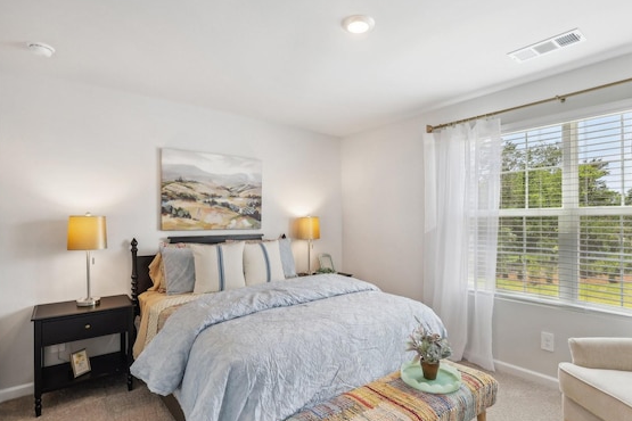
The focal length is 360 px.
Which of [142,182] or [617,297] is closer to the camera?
[617,297]

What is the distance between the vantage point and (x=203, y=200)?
3617 millimetres

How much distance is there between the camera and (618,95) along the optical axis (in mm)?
2421

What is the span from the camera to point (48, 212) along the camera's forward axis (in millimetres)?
2886

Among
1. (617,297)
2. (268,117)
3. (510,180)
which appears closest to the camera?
(617,297)

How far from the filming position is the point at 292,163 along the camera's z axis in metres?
4.31

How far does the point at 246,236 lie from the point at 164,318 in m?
1.49

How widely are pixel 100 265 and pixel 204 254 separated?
2.95 feet

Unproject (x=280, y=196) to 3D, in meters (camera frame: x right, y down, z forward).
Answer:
(-0.41, -0.16, 4.21)

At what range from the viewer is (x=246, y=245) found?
3.31 metres

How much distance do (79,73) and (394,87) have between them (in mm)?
2510

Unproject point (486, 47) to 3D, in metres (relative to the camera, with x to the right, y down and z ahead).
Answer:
(1.15, -1.09, 2.37)

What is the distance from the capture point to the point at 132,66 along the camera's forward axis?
8.90 feet

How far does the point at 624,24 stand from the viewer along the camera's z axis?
2.07 m

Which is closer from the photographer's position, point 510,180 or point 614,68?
point 614,68

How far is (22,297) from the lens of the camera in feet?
9.12

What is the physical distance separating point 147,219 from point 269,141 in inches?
61.2

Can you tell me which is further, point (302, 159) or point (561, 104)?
point (302, 159)

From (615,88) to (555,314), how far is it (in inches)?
67.6

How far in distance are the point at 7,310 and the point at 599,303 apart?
4392mm

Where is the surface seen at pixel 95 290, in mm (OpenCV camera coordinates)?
(-1855, 679, 3054)

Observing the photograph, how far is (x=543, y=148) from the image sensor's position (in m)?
2.84

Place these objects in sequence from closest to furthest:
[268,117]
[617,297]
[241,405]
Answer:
[241,405] < [617,297] < [268,117]
